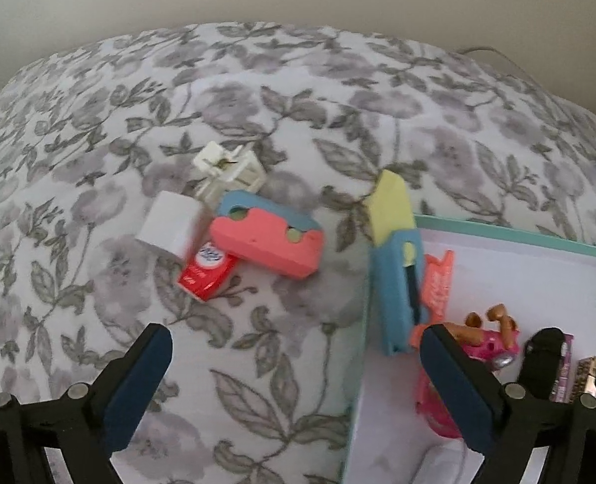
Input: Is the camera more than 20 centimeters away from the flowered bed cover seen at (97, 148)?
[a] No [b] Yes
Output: [b] Yes
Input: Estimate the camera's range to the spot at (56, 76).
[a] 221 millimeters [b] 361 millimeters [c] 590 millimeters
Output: [b] 361 millimeters
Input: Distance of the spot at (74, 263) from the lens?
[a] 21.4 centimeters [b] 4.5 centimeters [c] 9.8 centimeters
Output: [a] 21.4 centimeters
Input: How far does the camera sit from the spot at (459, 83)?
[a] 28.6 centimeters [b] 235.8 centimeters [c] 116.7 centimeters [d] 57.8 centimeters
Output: [a] 28.6 centimeters
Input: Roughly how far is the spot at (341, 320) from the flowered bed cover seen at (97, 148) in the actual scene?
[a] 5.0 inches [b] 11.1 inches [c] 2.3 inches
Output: [b] 11.1 inches
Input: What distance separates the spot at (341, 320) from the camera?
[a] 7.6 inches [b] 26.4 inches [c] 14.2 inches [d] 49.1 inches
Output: [a] 7.6 inches
